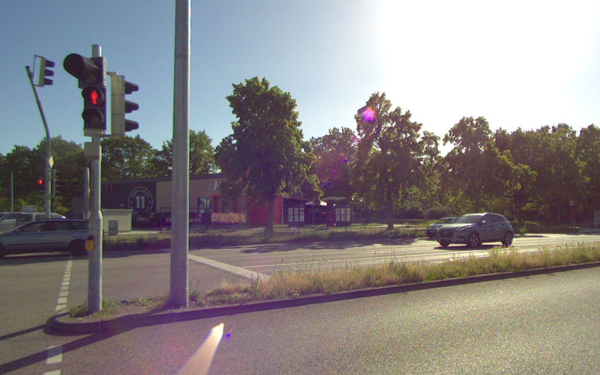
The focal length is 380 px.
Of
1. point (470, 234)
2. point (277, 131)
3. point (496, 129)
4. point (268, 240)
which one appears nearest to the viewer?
point (470, 234)

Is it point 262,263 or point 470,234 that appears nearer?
point 262,263

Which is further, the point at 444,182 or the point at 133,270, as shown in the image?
the point at 444,182

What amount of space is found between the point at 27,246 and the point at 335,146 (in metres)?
52.4

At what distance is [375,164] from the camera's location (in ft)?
107

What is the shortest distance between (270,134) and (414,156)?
12313 millimetres

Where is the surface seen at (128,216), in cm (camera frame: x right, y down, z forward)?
(-1329, 218, 2979)

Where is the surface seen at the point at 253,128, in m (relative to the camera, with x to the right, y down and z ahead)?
(-3.31, -4.01, 27.34)

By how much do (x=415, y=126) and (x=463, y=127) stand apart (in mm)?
7078

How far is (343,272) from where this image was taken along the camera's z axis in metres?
6.89

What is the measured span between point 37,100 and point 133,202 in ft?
110

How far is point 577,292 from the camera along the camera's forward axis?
6.69 meters

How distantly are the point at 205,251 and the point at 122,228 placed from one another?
4055 millimetres

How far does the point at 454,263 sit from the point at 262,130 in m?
20.1

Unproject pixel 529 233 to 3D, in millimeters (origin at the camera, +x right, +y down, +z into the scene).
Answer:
(17865, 3397, 28944)

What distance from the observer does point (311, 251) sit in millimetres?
14764

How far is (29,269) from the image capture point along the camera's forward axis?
9992 millimetres

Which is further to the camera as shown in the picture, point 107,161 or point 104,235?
point 107,161

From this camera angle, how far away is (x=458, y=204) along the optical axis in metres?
64.2

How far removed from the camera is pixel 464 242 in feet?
61.4

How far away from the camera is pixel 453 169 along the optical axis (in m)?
39.5

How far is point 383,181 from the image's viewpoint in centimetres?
3314

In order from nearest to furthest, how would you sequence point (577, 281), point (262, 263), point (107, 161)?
1. point (577, 281)
2. point (262, 263)
3. point (107, 161)
